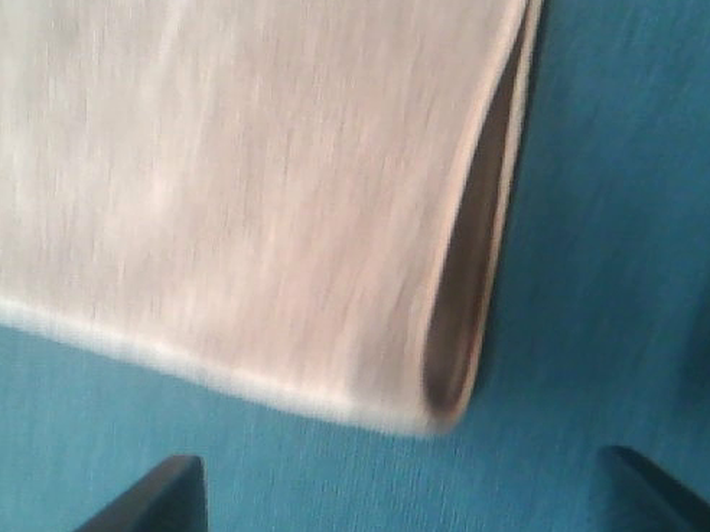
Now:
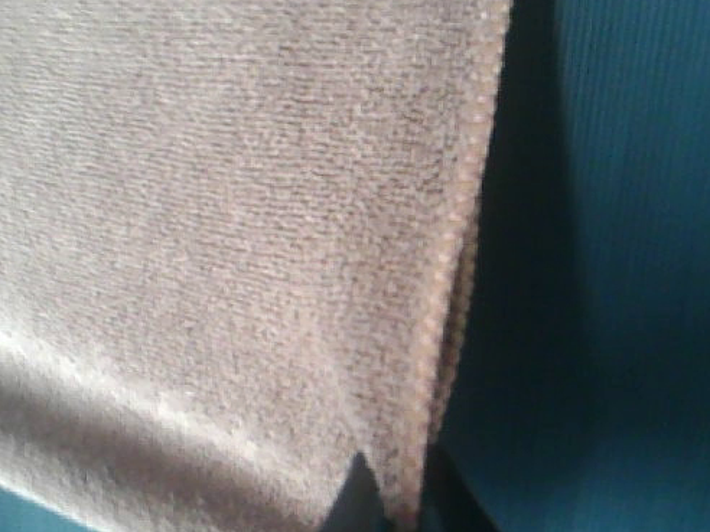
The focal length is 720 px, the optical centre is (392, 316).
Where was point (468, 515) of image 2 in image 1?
on the gripper
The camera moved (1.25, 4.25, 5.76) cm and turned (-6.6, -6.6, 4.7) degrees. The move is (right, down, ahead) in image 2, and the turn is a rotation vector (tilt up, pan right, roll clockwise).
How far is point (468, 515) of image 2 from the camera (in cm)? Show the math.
Same point in image 1: it moves with the camera, so can't triangulate
Estimated depth: about 9.3 cm
